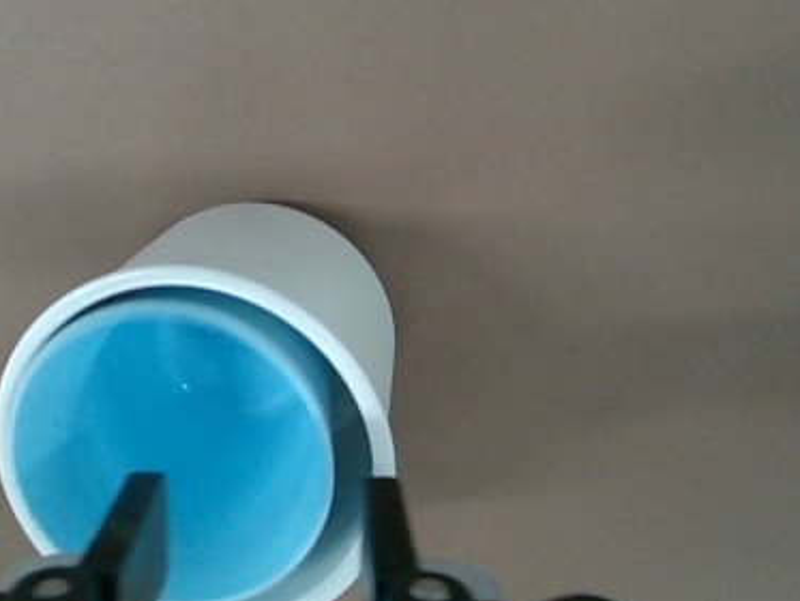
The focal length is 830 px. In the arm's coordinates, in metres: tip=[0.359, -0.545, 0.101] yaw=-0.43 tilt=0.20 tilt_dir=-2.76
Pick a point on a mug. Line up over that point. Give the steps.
Mug: at (307, 288)
Going straight down, the gripper lands at: (285, 472)
Gap right in the image ~ 0.006 m
Gap up in the image ~ 0.044 m
Image right, in the arm's axes = (cos(yaw), sin(yaw)) = (cos(-0.43), sin(-0.43)) = (0.909, -0.417)
Image up, in the arm's axes = (-sin(yaw), cos(yaw)) = (0.417, 0.909)
Move = gap right * image right + gap up * image up = 0.006 * (0.909, -0.417) + 0.044 * (0.417, 0.909) = (0.024, 0.037) m
New position = tip + move = (0.359, -0.545) + (0.024, 0.037) = (0.383, -0.508) m
Length of the move = sqrt(0.024**2 + 0.037**2) = 0.044 m
Lined up already (within 0.02 m)? 0.044 >= 0.02, so no
